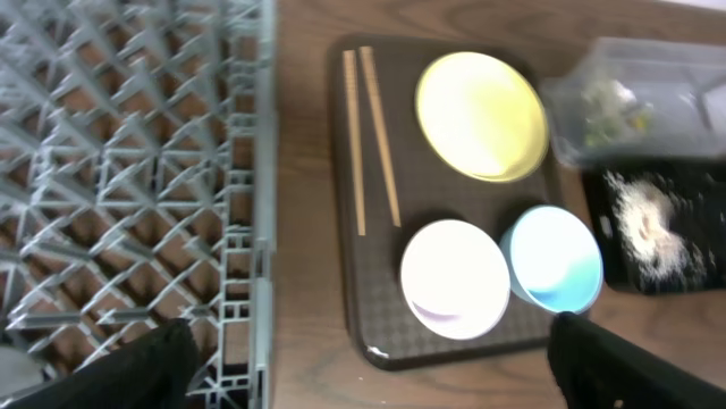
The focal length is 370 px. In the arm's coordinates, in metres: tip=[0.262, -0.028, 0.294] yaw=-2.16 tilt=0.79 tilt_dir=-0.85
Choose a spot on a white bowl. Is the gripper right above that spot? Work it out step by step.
White bowl: pixel (455, 272)
Spot straight below the gripper: (289, 322)
Gap right in the image ≈ 0.183 m
Gap up in the image ≈ 0.057 m
Image right, in the arm's axes = (cos(yaw), sin(yaw)) = (cos(-2.16), sin(-2.16)) = (-0.556, -0.831)
Image up, in the arm's axes = (-sin(yaw), cos(yaw)) = (0.831, -0.556)
Move = gap right × image right + gap up × image up = 0.183 × (-0.556, -0.831) + 0.057 × (0.831, -0.556) = (-0.054, -0.184) m
Goal = tip + move = (0.262, -0.028) + (-0.054, -0.184) = (0.208, -0.212) m
Length of the move = √((-0.054)² + (-0.184)²) = 0.192 m
Lined up (within 0.02 m)? 0.192 ≥ 0.02, so no
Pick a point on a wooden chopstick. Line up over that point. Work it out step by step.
Wooden chopstick: pixel (366, 51)
Spot straight below the gripper: (289, 322)
Gap right in the image ≈ 0.073 m
Gap up in the image ≈ 0.335 m
Image right, in the arm's axes = (cos(yaw), sin(yaw)) = (cos(-2.16), sin(-2.16)) = (-0.556, -0.831)
Image up, in the arm's axes = (-sin(yaw), cos(yaw)) = (0.831, -0.556)
Move = gap right × image right + gap up × image up = 0.073 × (-0.556, -0.831) + 0.335 × (0.831, -0.556) = (0.238, -0.247) m
Goal = tip + move = (0.262, -0.028) + (0.238, -0.247) = (0.500, -0.275) m
Length of the move = √(0.238² + (-0.247)²) = 0.343 m
Lined up before moving (within 0.02 m)? 0.343 ≥ 0.02, so no
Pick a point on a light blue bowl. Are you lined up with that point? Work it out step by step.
Light blue bowl: pixel (548, 244)
Spot straight below the gripper: (289, 322)
Gap right in the image ≈ 0.309 m
Gap up in the image ≈ 0.094 m
Image right, in the arm's axes = (cos(yaw), sin(yaw)) = (cos(-2.16), sin(-2.16)) = (-0.556, -0.831)
Image up, in the arm's axes = (-sin(yaw), cos(yaw)) = (0.831, -0.556)
Move = gap right × image right + gap up × image up = 0.309 × (-0.556, -0.831) + 0.094 × (0.831, -0.556) = (-0.094, -0.309) m
Goal = tip + move = (0.262, -0.028) + (-0.094, -0.309) = (0.168, -0.337) m
Length of the move = √((-0.094)² + (-0.309)²) = 0.323 m
Lined up (within 0.02 m)? 0.323 ≥ 0.02, so no
